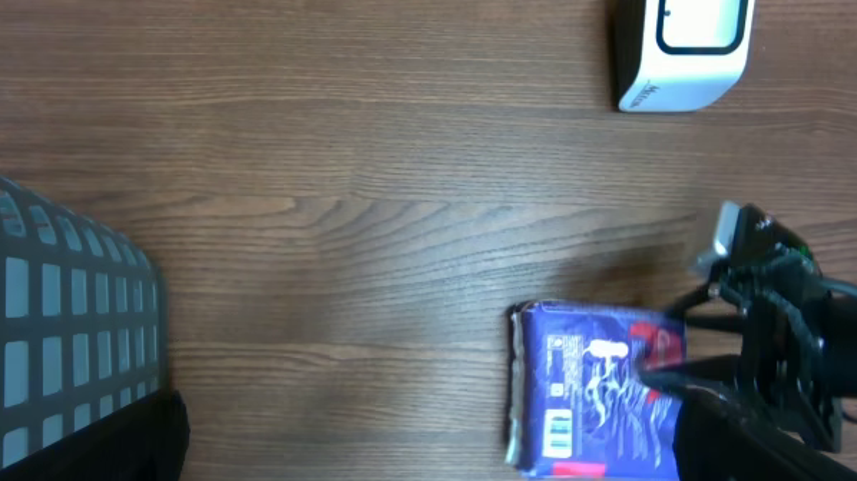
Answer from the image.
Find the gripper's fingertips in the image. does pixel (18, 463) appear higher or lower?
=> In the image, pixel (18, 463) appears lower than the gripper's fingertips.
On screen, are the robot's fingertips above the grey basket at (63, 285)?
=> No.
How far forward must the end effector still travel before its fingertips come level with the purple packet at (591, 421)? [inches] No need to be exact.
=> 7in.
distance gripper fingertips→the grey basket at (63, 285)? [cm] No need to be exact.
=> The gap is 23cm.
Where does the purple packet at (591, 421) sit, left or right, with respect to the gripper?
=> For the purple packet at (591, 421), it's right.
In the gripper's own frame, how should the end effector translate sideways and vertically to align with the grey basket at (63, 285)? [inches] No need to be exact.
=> Move the gripper 7in left and 2in down.
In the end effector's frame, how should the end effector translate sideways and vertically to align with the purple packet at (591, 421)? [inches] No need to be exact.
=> You'd move 5in right and 7in down.
